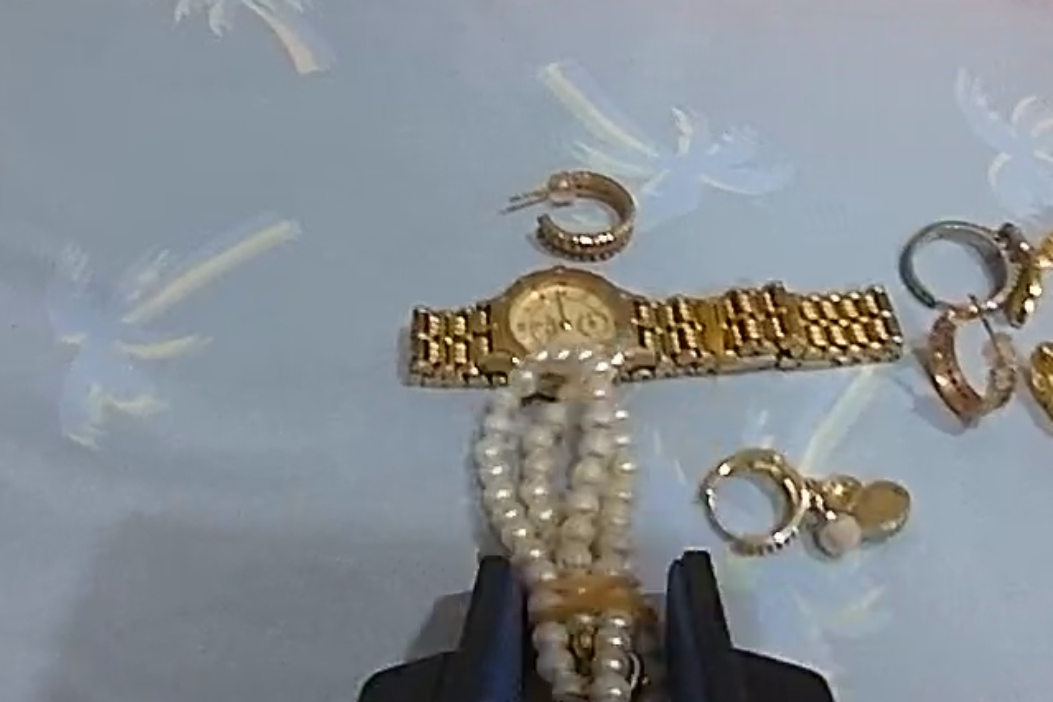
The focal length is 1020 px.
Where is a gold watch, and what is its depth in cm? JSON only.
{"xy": [760, 325], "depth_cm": 15.6}
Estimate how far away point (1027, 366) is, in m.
0.16
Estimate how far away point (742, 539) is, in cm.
13.7
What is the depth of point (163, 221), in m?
0.17
